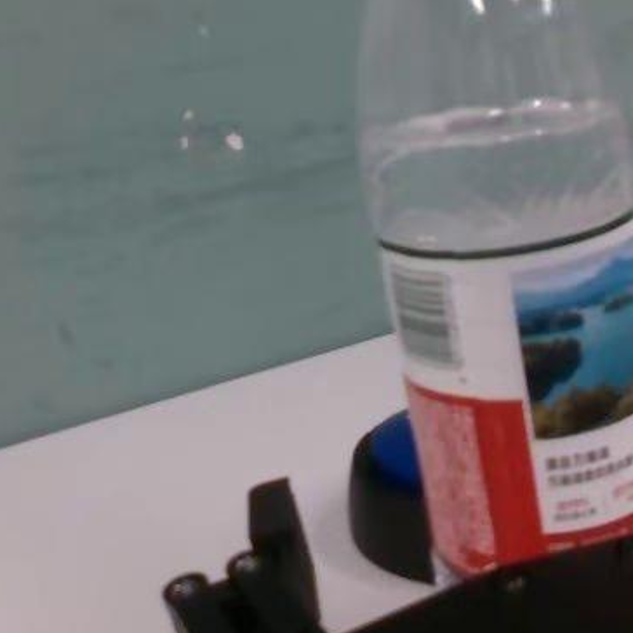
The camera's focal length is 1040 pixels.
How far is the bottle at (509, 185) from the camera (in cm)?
24.1
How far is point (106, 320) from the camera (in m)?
0.526
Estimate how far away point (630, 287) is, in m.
0.244
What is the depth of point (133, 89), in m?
0.509
